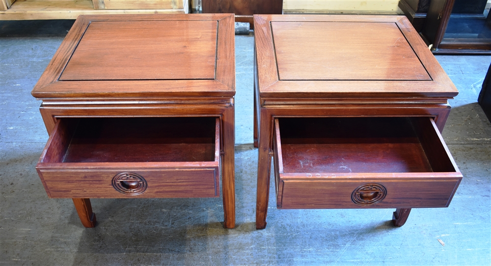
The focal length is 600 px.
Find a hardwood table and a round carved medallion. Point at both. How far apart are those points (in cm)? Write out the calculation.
Hardwood table: at (141, 109), depth ≈ 158.8 cm
Round carved medallion: at (129, 183), depth ≈ 156.2 cm
Difference in the image plane ≈ 19.4 cm
Depth difference = 158.8 − 156.2 = 2.6 cm
Distance = √(difference in the image plane² + depth difference²) = √(19.4² + 2.6²) = 19.6 cm
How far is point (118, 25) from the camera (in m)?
1.857
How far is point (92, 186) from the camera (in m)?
1.529
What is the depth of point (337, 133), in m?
1.783
